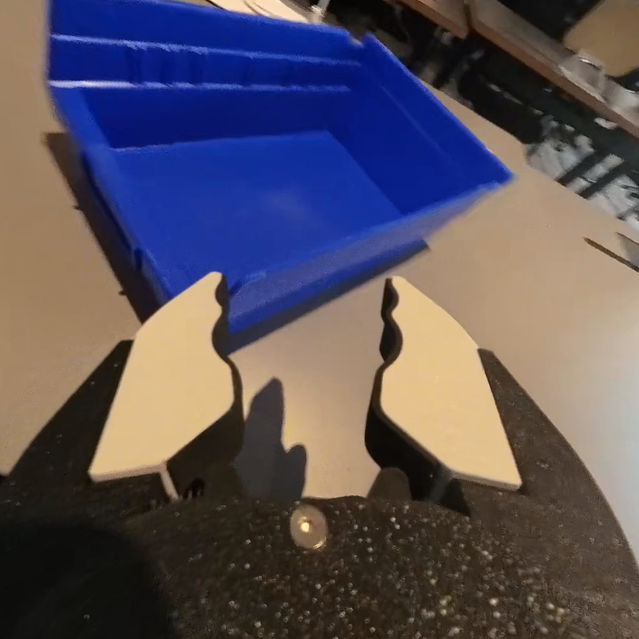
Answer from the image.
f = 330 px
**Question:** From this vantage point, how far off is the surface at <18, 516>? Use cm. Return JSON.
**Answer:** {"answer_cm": 5.3}

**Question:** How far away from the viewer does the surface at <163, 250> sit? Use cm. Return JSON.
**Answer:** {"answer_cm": 16.9}

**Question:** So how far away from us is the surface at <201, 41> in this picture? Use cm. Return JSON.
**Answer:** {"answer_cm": 22.9}

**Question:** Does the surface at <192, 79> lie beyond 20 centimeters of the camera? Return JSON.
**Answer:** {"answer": true}

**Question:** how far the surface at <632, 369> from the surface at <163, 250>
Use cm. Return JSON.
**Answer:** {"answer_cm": 56.1}

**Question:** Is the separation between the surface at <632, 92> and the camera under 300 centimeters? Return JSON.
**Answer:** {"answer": true}

